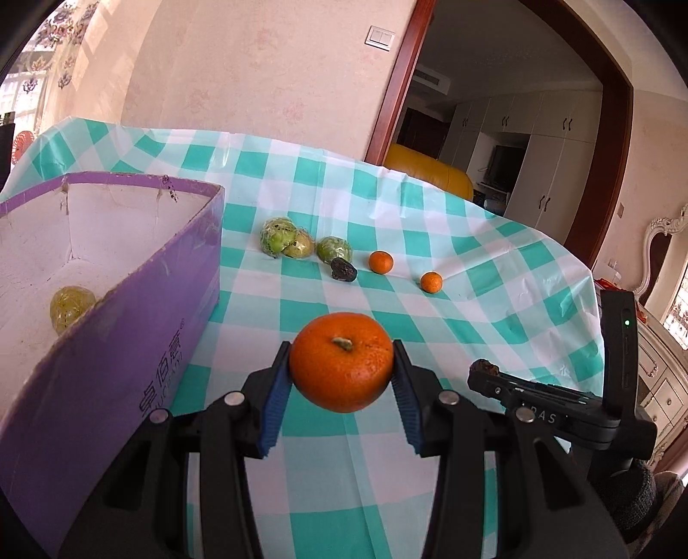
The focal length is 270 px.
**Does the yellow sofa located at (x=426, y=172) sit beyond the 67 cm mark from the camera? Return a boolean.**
true

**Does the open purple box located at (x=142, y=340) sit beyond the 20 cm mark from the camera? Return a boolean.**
false

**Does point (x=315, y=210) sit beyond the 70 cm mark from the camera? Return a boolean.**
false

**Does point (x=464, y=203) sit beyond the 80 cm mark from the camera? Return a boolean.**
false

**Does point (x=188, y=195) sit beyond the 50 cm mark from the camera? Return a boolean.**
false

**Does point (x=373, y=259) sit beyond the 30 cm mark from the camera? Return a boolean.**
true

